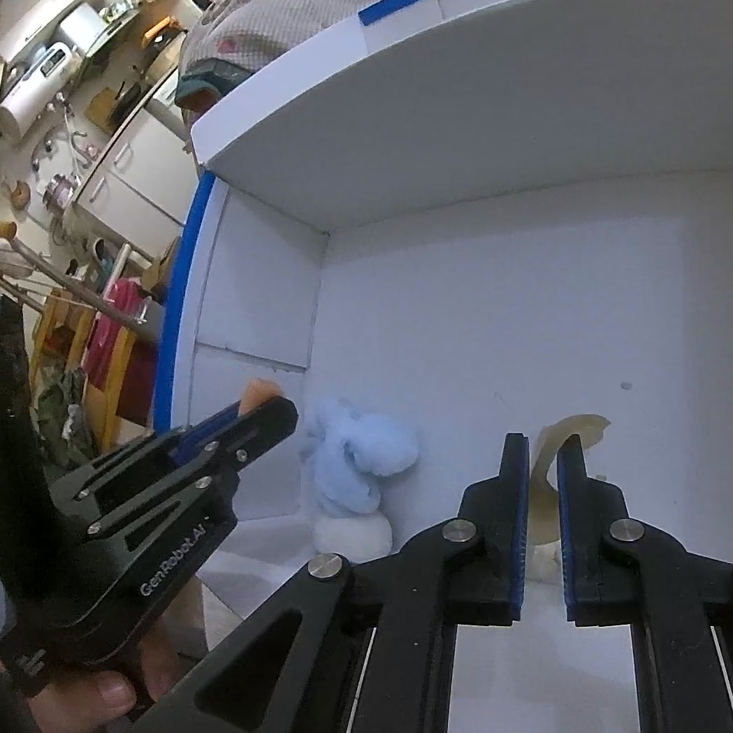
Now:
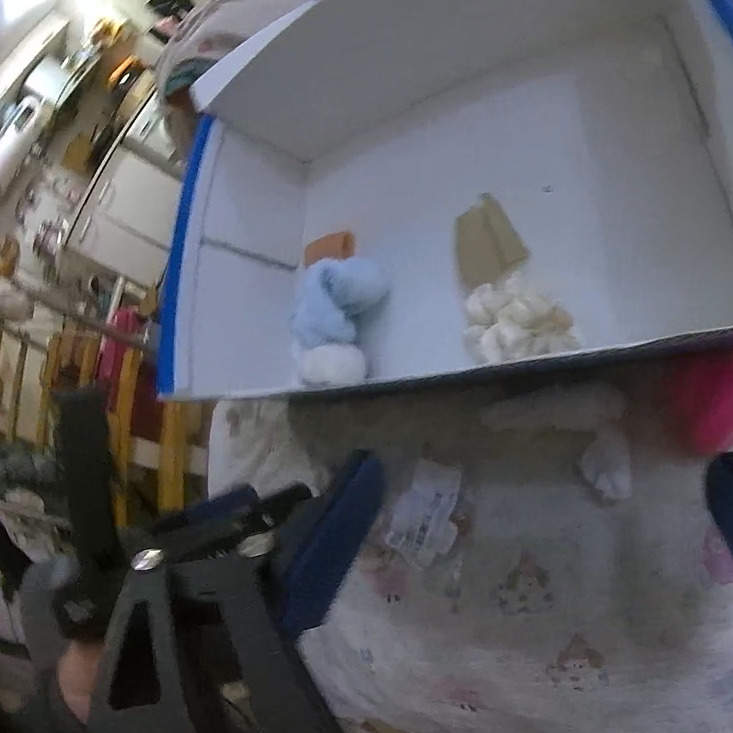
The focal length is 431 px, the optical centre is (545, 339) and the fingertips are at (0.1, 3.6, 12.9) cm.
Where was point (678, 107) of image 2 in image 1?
out of view
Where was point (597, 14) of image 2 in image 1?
[723, 147]
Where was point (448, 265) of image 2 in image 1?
[495, 449]
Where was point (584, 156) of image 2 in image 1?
[681, 354]
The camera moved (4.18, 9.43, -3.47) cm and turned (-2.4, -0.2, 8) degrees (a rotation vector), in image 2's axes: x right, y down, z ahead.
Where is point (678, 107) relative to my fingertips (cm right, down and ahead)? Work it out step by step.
Match in image 1: out of view, so can't triangulate
Estimated depth ≈ 20.9 cm
Right of the camera ≈ 7.5 cm
Down from the camera ≈ -13.1 cm
From the fingertips = (right, down, depth) - fingertips = (7.5, -13.1, 20.9) - (0.1, 3.6, 12.9) = (7.4, -16.7, 8.0) cm
If I closed now, would that point be between the fingertips? no
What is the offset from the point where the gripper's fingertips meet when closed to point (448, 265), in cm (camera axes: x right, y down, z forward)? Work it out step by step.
Match in image 1: (495, 449)
Lens distortion: small
Corrected for the turn = (495, 449) rotated by (2.4, 0.2, -8) degrees = (511, 436)
Disparity in y = 436 - 265 = 171 px
Pixels from centre = 436 - 339 = 97 px
Depth = (focal length × move down - pixels from centre × move ahead) / disparity = (431 × 9.43 - 97 × (-3.47)) / 171 = (4064.33 - (-336.59)) / 171 = 4400.92 / 171 = 25.7 cm
Right of the camera ≈ -6.0 cm
Down from the camera ≈ -4.5 cm
From the fingertips = (right, down, depth) - fingertips = (-6.0, -4.5, 25.7) - (0.1, 3.6, 12.9) = (-6.1, -8.1, 12.8) cm
If I closed now, would that point be between the fingertips? no
